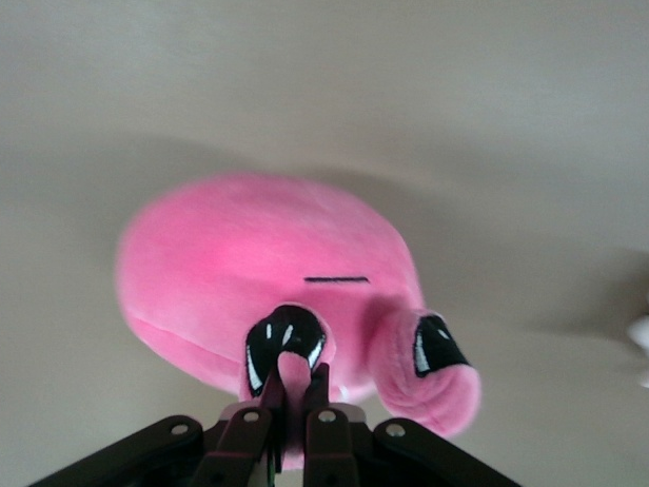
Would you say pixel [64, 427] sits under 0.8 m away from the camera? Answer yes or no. Yes
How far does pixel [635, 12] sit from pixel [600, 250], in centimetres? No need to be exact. 24 cm
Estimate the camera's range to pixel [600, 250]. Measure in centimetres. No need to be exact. 46 cm.
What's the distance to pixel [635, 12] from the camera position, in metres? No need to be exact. Roughly 0.37 m.
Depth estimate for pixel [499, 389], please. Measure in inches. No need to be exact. I'd estimate 21 in.
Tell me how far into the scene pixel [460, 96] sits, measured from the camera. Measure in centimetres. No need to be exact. Looks like 39 cm.
